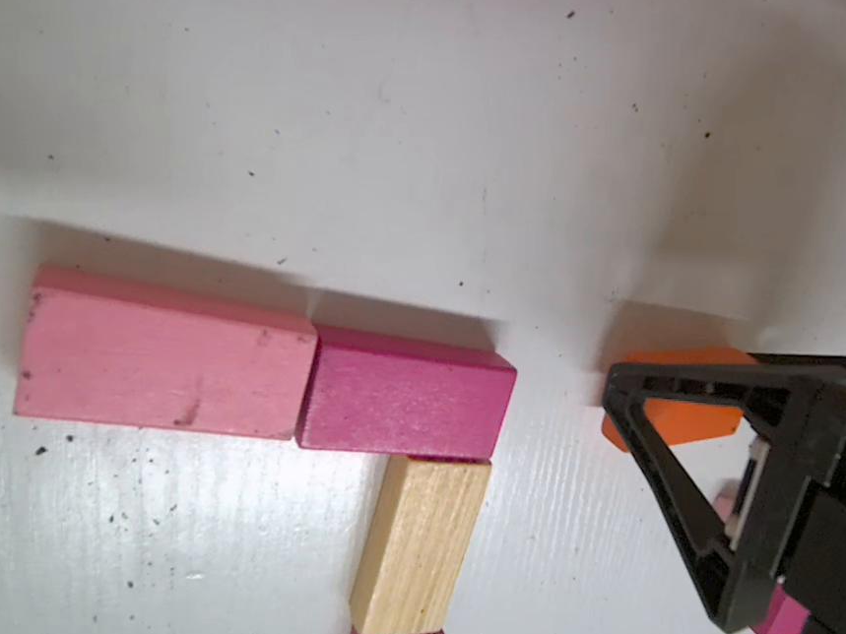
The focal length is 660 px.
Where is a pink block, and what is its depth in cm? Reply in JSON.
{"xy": [134, 355], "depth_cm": 14.6}
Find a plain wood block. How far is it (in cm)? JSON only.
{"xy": [429, 499], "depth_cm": 20.0}
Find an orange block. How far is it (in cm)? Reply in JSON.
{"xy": [673, 412], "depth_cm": 23.2}
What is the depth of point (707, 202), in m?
0.22
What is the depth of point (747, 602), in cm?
18.5
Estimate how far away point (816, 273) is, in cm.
26.2
